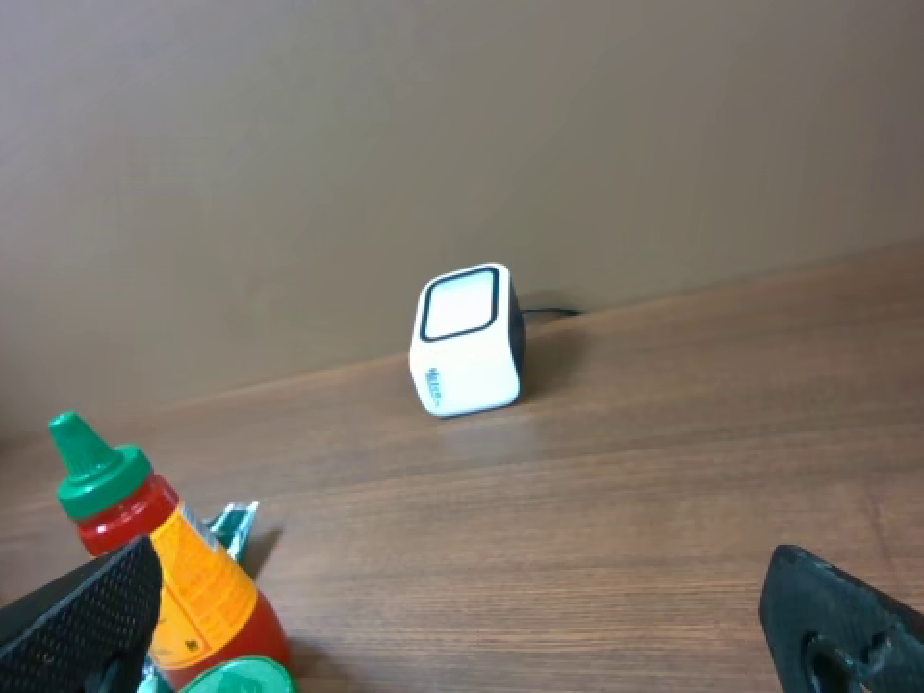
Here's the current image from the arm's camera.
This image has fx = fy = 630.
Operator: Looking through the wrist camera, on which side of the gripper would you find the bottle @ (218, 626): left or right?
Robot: left
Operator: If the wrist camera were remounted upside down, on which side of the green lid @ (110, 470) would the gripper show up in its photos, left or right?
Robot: left
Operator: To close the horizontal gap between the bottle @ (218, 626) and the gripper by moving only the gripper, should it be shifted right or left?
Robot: left
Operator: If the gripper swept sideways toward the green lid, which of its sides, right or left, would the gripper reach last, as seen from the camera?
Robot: left
